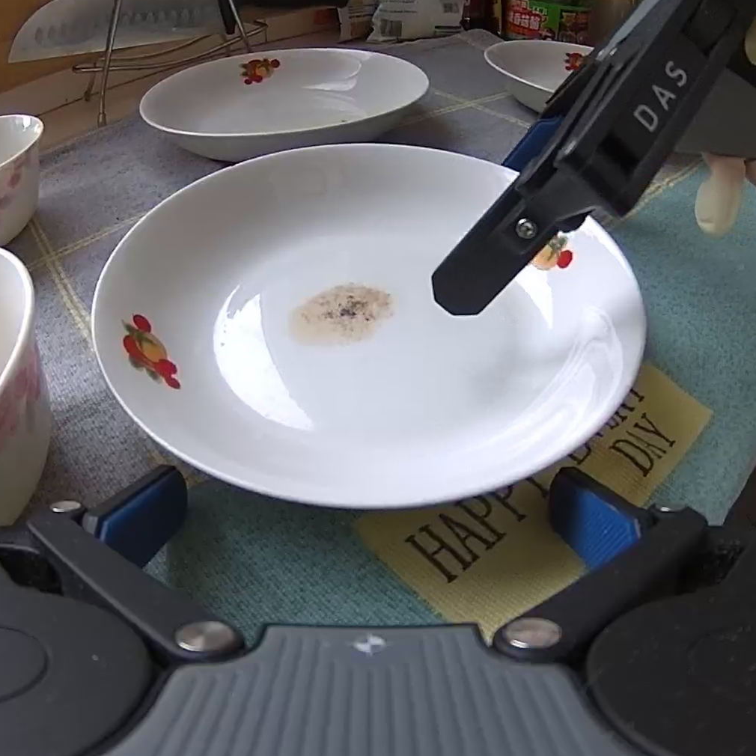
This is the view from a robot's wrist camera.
Is the brown stain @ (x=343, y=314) to the left or right of the teal cloth @ (x=726, y=305) in the image?
Answer:
left
If the green-lidded jar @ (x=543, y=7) were picked up and set down at the brown stain, which way would it have moved across the image: left or right?
Answer:
left
to bring the green-lidded jar to the brown stain, closer to camera or farther from camera?
Answer:
closer
Does the brown stain measure less than 90mm in width? (Y/N)
Answer:
Y
The teal cloth @ (x=726, y=305) is the target. Does the green-lidded jar need to go farther from the camera or closer to it to reach it? Answer with one word.
Answer:
closer
What vertical direction in the picture is the teal cloth @ (x=726, y=305) from the green-lidded jar, up or down?
Answer:
down
In the wrist camera image, which vertical direction is the brown stain from the green-lidded jar? Reply with down or up.
Answer:
down
